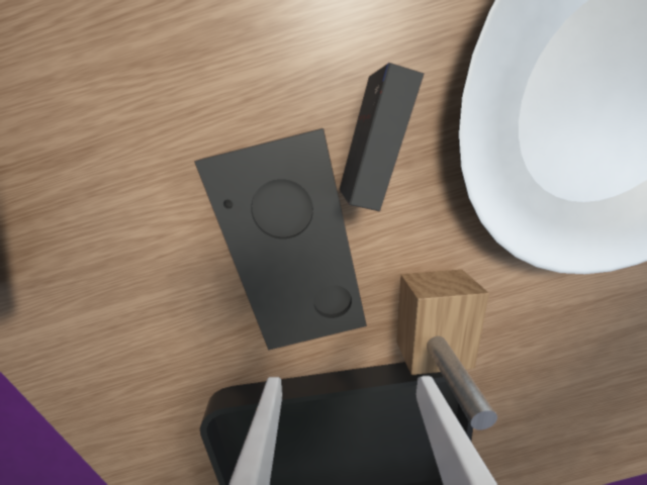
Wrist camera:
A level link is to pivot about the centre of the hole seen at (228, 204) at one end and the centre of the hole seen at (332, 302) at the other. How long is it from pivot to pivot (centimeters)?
9.5 centimeters
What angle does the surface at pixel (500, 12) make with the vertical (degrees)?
67 degrees
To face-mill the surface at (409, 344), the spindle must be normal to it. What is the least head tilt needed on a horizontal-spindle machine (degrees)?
2 degrees
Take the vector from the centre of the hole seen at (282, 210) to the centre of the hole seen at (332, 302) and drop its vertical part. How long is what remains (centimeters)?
7.4 centimeters
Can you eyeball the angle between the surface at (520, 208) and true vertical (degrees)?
66 degrees
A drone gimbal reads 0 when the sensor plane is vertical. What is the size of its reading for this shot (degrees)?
68 degrees
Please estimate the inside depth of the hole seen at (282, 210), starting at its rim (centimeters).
0.4 centimeters
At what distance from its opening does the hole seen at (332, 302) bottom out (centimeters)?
0.5 centimeters
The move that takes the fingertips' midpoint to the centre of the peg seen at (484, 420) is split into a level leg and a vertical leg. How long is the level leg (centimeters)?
7.8 centimeters
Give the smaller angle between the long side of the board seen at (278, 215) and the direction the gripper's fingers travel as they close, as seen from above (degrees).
77 degrees
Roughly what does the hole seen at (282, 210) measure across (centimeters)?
3.7 centimeters
